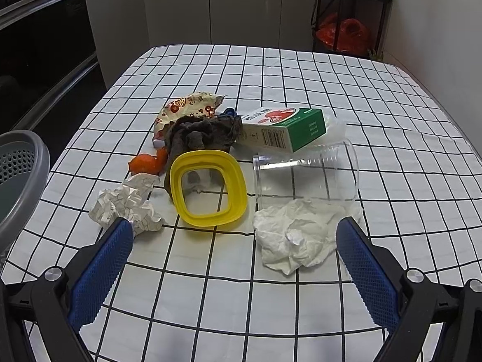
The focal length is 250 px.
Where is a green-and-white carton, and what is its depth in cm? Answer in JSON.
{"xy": [287, 128], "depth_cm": 21.8}
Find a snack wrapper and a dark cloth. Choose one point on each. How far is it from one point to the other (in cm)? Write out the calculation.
Snack wrapper: at (188, 107), depth ≈ 32.6 cm
Dark cloth: at (200, 132), depth ≈ 27.5 cm
Difference in the image plane ≈ 4.5 cm
Depth difference = 32.6 − 27.5 = 5.1 cm
Total distance = √(difference in the image plane² + depth difference²) = √(4.5² + 5.1²) = 6.8 cm
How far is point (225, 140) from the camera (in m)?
0.286
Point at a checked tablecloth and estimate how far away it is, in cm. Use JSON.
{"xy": [274, 308], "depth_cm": 17.6}
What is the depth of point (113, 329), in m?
0.156
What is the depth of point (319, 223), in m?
0.211
